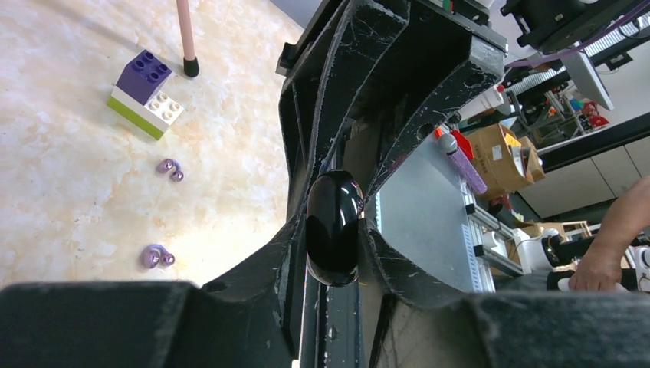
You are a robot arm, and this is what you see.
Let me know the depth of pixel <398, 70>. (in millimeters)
161 millimeters
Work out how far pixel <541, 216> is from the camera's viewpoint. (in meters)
4.425 meters
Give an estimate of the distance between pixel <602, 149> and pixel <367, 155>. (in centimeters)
483.0 centimeters
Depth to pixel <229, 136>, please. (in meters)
0.468 meters
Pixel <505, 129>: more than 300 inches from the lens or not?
no
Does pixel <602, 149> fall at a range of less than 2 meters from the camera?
no
